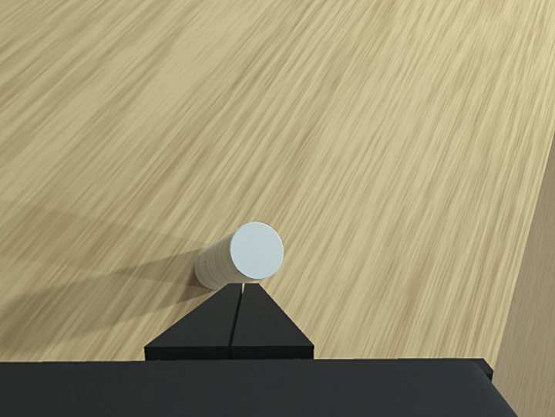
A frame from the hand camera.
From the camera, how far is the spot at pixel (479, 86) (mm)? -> The camera is 478 mm from the spot at pixel (479, 86).
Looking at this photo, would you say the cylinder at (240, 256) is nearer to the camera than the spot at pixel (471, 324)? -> Yes
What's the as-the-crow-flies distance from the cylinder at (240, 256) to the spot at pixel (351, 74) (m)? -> roughly 0.256 m
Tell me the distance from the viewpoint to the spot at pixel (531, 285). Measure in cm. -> It's about 170.6 cm away.
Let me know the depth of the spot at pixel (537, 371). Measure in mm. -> I'd estimate 1600 mm.
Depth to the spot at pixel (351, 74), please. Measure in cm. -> About 39.7 cm.
